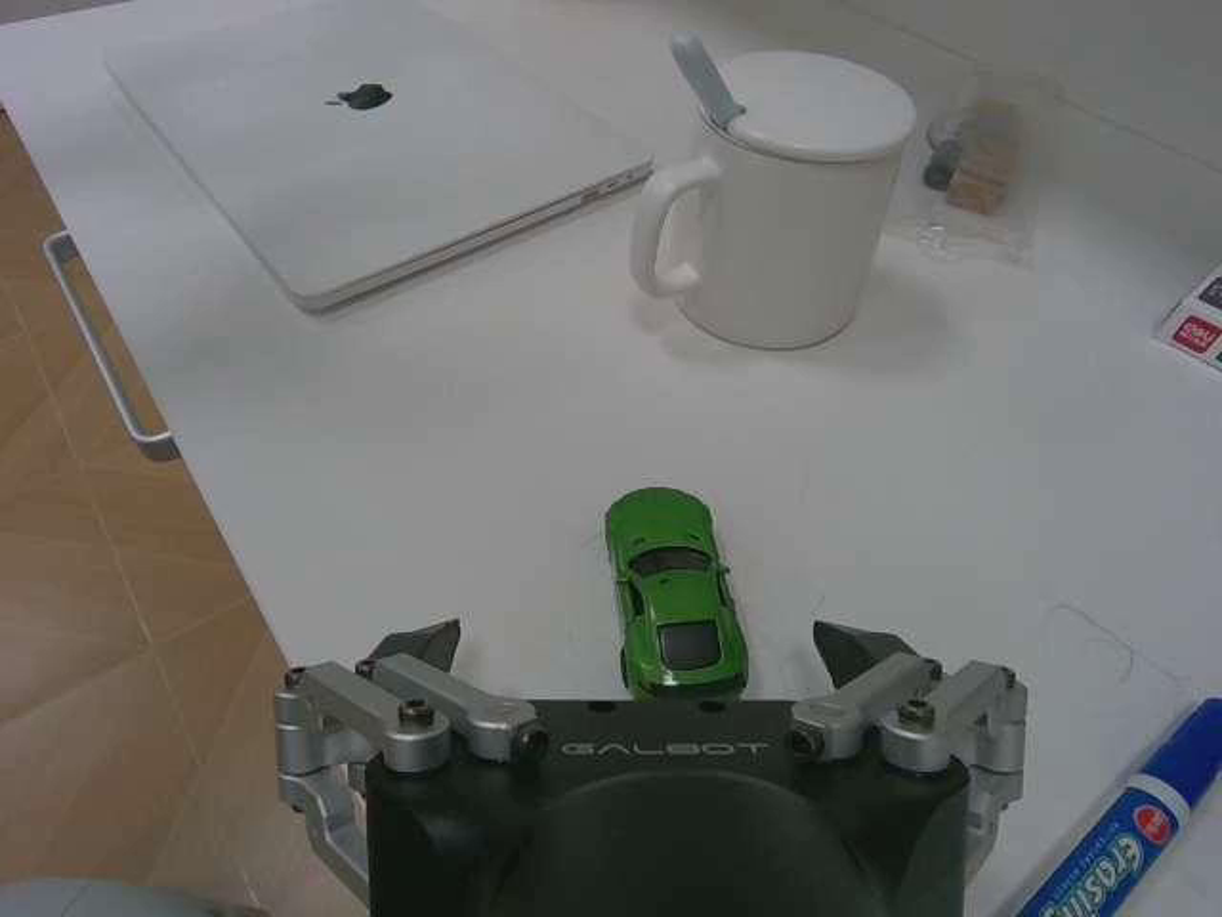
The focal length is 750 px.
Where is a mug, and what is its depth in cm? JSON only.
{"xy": [783, 199], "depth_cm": 28.6}
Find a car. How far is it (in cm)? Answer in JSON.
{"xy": [673, 593], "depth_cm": 23.4}
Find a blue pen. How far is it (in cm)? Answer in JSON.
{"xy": [1131, 820], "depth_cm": 20.5}
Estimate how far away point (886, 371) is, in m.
0.33
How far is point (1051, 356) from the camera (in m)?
0.34
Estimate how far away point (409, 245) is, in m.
0.36
